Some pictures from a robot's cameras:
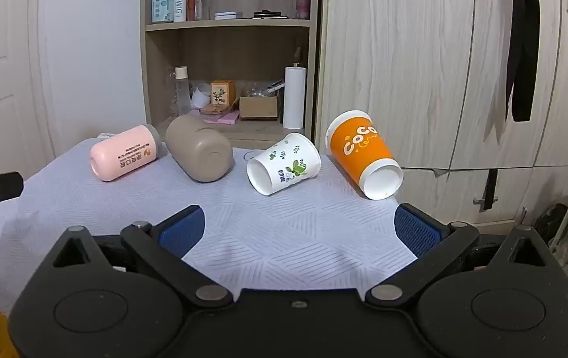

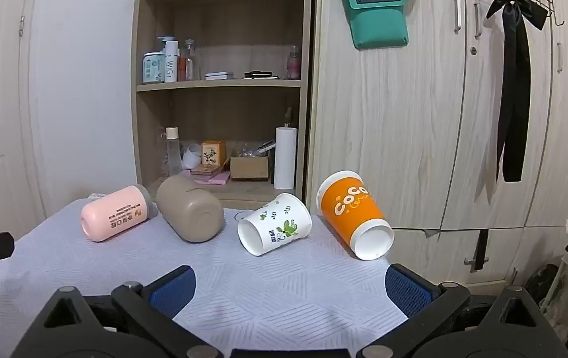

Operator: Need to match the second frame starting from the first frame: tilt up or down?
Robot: up
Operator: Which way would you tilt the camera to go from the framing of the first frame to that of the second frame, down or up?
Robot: up
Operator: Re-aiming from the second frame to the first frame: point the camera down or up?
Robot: down
